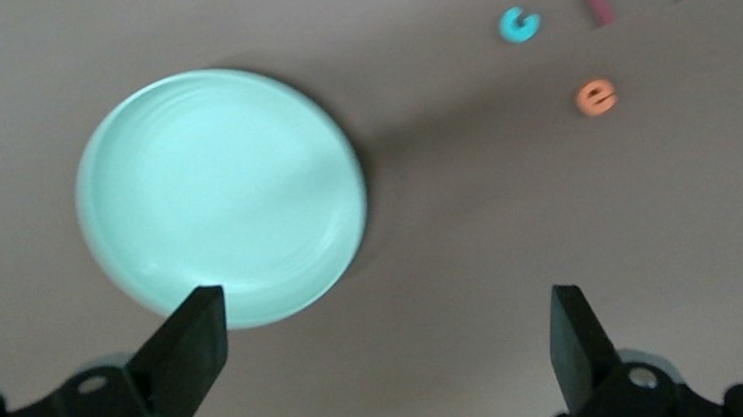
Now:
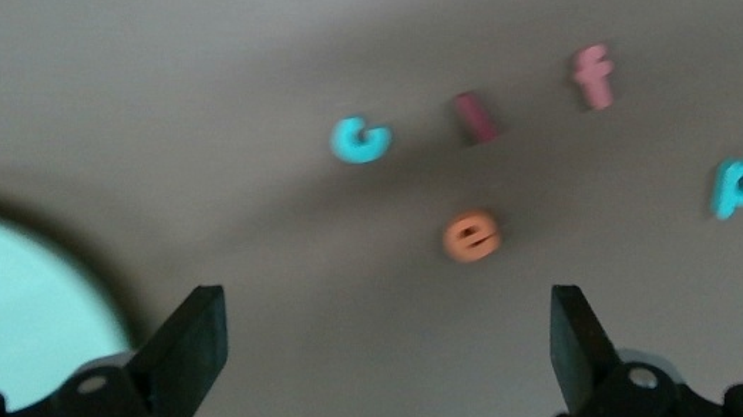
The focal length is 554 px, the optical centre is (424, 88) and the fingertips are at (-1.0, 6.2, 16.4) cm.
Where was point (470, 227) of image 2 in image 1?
[595, 88]
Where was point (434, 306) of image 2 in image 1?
[569, 150]
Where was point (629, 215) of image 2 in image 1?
[710, 79]
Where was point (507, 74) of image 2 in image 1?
out of view
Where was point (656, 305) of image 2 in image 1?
[730, 148]
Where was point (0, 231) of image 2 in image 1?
[288, 93]
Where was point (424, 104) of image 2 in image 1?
out of view
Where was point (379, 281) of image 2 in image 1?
[530, 131]
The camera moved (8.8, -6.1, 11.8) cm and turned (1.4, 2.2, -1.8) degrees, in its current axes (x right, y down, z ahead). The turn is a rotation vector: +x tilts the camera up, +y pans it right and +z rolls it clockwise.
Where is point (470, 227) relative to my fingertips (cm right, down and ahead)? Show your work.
Same point in image 1: (595, 88)
Lens distortion: small
Corrected for the turn = (595, 88) rotated by (-1.4, -2.2, 1.8) degrees = (572, 106)
Shift in y = 106 - 227 = -121 px
Pixels from centre = 106 - 88 = 18 px
Depth = (focal length · move down - pixels from centre · move ahead) / shift = (554 · (-6.1) - 18 · 11.8) / (-121) = (-3379.4 - 212.4) / (-121) = -3591.8 / (-121) = 29.7 cm
Right of the camera = (x - centre x) · depth / focal length = (470 - 424) · 29.7 / 554 = 2.5 cm
Down from the camera = (y - centre y) · depth / focal length = (227 - 88) · 29.7 / 554 = 7.5 cm
Offset = (right, down, depth) - fingertips = (2.5, 7.5, 29.7) - (-1.0, 6.2, 16.4) = (3.5, 1.3, 13.3) cm
If I closed now, would that point be between the fingertips? no
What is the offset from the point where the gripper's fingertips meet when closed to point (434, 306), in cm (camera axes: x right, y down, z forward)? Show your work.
Same point in image 1: (569, 150)
Lens distortion: small
Corrected for the turn = (569, 150) rotated by (-1.4, -2.2, 1.8) degrees = (545, 167)
Shift in y = 167 - 306 = -139 px
Pixels from centre = 167 - 88 = 79 px
Depth = (focal length · move down - pixels from centre · move ahead) / shift = (554 · (-6.1) - 79 · 11.8) / (-139) = (-3379.4 - 932.2) / (-139) = -4311.6 / (-139) = 31.0 cm
Right of the camera = (x - centre x) · depth / focal length = (434 - 424) · 31.0 / 554 = 0.6 cm
Down from the camera = (y - centre y) · depth / focal length = (306 - 88) · 31.0 / 554 = 12.2 cm
Offset = (right, down, depth) - fingertips = (0.6, 12.2, 31.0) - (-1.0, 6.2, 16.4) = (1.6, 6.0, 14.6) cm
If I closed now, would that point be between the fingertips? no
